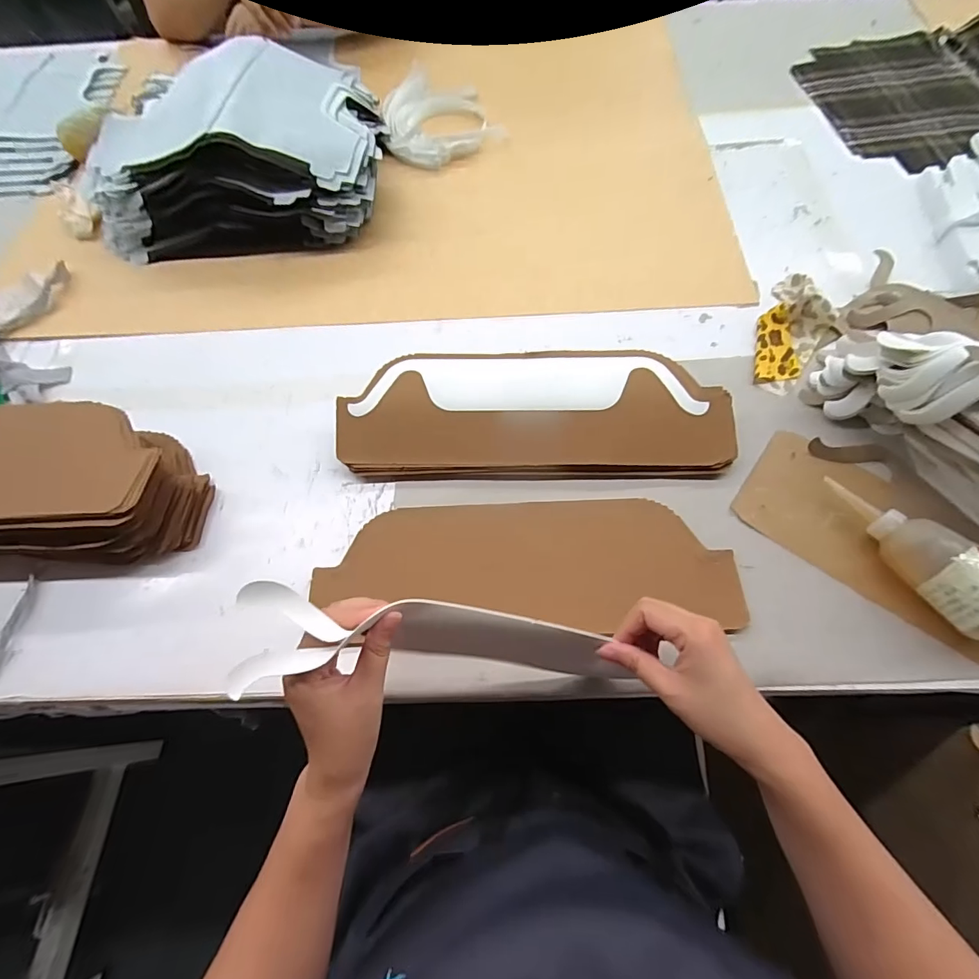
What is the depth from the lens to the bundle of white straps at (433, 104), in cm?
76.7
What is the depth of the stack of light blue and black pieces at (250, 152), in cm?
67.2
